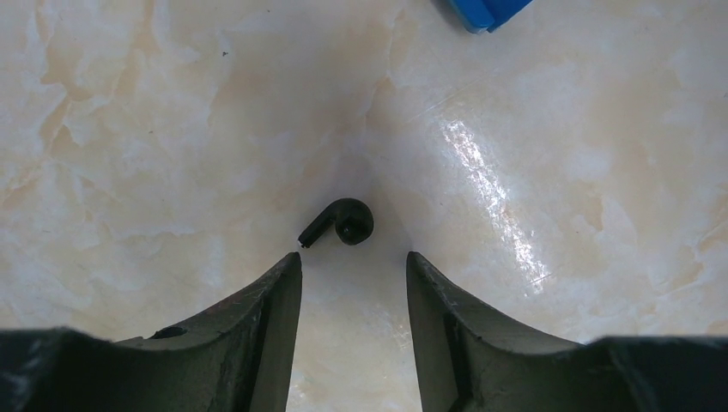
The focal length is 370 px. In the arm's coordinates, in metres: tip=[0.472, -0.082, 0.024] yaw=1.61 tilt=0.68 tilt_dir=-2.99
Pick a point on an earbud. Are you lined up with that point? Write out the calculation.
Earbud: at (347, 214)
Going straight down, the gripper lands at: (355, 257)
Offset right in the picture ≈ -0.002 m
Offset up in the picture ≈ 0.019 m
Picture right, in the arm's axes = (cos(yaw), sin(yaw)) = (cos(1.61), sin(1.61)) = (-0.039, 0.999)
Picture up, in the arm's axes = (-sin(yaw), cos(yaw)) = (-0.999, -0.039)
Move = offset right × picture right + offset up × picture up = -0.002 × (-0.039, 0.999) + 0.019 × (-0.999, -0.039) = (-0.019, -0.003) m
Goal = tip + move = (0.472, -0.082) + (-0.019, -0.003) = (0.453, -0.085) m
Distance to move = √((-0.019)² + (-0.003)²) = 0.019 m
Lined up (within 0.02 m)? 0.019 < 0.02, so yes
